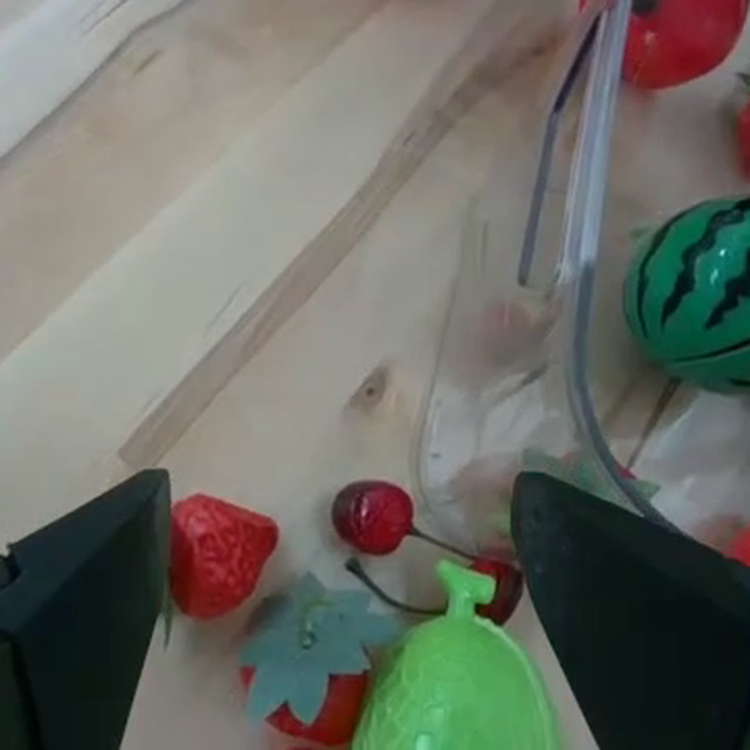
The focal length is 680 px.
> If you number the objects in this photo along a horizontal line so that the striped watermelon at [740, 282] gets a larger number than the lime-green pear at [455, 678], do you start counting from the left or right?
left
> If someone said the camera shows the striped watermelon at [740, 282] on the gripper's left, would you disagree or agree?
disagree
> If a gradient fades the image to black at its top edge, which of the lime-green pear at [455, 678] or the striped watermelon at [740, 282] would be dimmed more?
the striped watermelon
